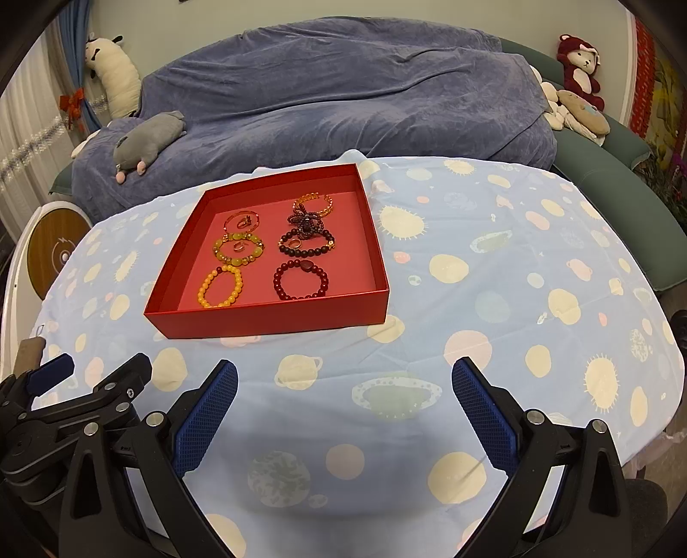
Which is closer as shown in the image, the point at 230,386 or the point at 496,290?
the point at 230,386

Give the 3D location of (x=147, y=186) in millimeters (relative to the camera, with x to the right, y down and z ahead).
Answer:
(-807, -417, 807)

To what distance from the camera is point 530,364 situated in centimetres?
20.2

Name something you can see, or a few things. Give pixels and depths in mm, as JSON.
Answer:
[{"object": "tray", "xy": [266, 320], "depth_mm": 227}]

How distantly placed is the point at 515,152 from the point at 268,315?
110.2 centimetres

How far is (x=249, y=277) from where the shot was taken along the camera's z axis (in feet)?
0.98

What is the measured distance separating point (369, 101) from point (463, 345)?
3.706 ft

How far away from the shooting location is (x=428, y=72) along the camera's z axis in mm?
902

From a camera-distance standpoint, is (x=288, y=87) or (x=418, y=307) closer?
(x=418, y=307)

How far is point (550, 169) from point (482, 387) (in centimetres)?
127.2

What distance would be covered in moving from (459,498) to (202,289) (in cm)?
33.4

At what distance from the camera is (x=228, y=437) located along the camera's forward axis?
0.612 feet

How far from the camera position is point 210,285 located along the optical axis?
0.968ft

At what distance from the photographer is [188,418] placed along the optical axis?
0.06 metres

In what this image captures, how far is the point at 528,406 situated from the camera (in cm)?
17.8

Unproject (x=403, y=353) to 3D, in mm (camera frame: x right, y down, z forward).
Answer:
(51, 57, 226)

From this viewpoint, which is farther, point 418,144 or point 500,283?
point 418,144

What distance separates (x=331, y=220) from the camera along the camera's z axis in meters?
0.35
